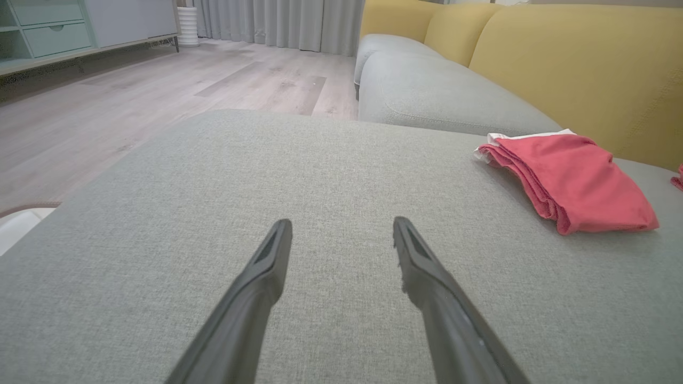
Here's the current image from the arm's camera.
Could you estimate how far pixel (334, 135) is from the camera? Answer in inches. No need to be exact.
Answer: 16 inches
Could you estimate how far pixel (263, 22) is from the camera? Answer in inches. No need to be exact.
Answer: 132 inches
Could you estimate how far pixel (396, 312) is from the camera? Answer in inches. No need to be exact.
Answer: 7 inches
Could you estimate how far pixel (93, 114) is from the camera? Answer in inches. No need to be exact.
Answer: 49 inches
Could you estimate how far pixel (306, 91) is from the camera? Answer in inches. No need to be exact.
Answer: 75 inches
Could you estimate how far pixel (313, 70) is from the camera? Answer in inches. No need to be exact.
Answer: 100 inches
